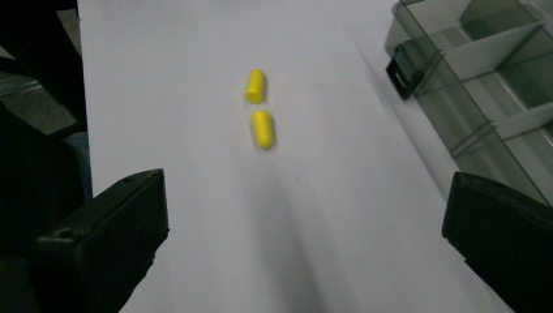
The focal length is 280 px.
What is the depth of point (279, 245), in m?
0.167
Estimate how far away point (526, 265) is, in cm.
6.5
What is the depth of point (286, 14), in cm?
24.0
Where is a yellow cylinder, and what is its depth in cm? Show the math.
Pixel: (261, 124)
Edge pixels: (260, 110), (265, 147)
Size in pixels = √((265 − 260)² + (147 − 110)²) = 37 px
Actual size ≈ 2.6 cm
Depth = focal length × actual size / size in pixels = 280 × 2.6 / 37 = 19.7 cm
